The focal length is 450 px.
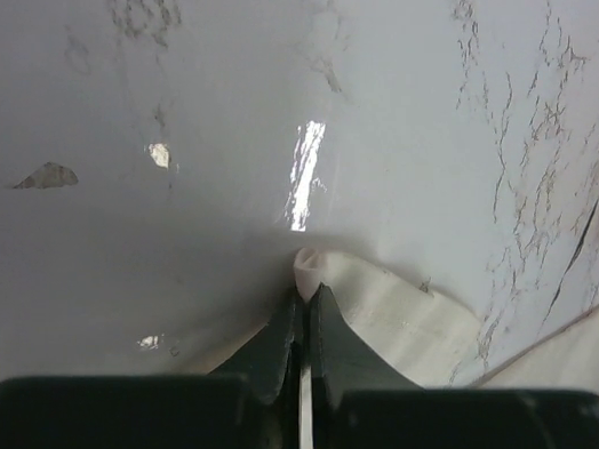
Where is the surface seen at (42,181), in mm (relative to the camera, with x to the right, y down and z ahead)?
(-54, -9, 96)

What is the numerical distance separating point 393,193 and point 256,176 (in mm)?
58

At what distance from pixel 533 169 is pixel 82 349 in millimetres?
202

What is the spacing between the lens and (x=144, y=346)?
12.7 centimetres

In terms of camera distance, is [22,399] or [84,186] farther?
[84,186]

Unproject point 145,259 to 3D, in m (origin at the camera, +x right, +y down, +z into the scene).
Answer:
(-0.040, 0.009, 0.116)

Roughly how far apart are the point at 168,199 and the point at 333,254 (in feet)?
0.199

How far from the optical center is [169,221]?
0.116 m

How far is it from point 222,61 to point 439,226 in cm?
11.6

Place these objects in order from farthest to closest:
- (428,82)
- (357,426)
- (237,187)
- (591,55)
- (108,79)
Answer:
(591,55) → (428,82) → (237,187) → (108,79) → (357,426)

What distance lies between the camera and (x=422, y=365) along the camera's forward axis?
218 mm

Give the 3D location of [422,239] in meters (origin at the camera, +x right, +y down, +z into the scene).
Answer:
(0.050, 0.006, 0.182)

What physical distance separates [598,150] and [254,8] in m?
0.222

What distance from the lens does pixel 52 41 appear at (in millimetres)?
88

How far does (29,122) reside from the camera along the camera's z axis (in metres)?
0.091

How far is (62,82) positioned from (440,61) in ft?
0.371

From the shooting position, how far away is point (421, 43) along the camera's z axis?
14.0 centimetres

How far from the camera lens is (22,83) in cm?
8.8

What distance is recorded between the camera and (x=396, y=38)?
0.439 ft

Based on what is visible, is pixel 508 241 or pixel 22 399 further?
pixel 508 241

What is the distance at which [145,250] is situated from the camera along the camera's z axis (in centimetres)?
11.6

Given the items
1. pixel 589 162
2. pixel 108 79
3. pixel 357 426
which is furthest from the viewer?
pixel 589 162

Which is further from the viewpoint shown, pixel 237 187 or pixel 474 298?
pixel 474 298
